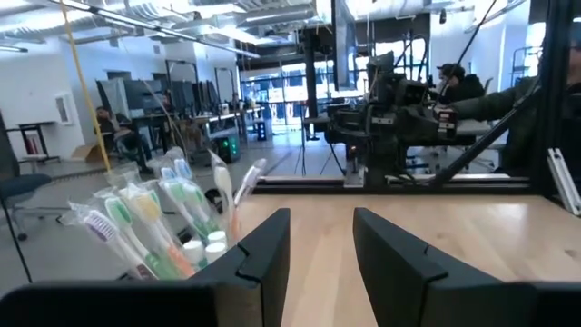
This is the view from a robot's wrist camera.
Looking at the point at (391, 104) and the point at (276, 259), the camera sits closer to the point at (276, 259).
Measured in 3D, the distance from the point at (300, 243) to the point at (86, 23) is 570.8 centimetres.
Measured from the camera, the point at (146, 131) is 450.4 centimetres away.
